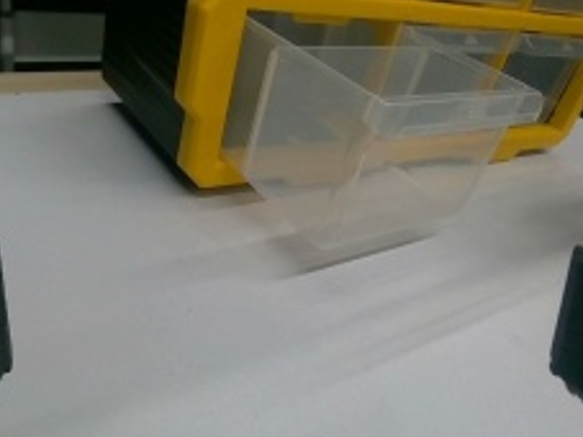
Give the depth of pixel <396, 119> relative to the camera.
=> Around 9.1 in
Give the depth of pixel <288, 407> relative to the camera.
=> Around 8.5 in
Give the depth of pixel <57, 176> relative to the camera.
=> Around 12.5 in
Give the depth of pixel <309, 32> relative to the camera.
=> Around 12.7 in
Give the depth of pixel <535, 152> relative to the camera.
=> Around 21.5 in
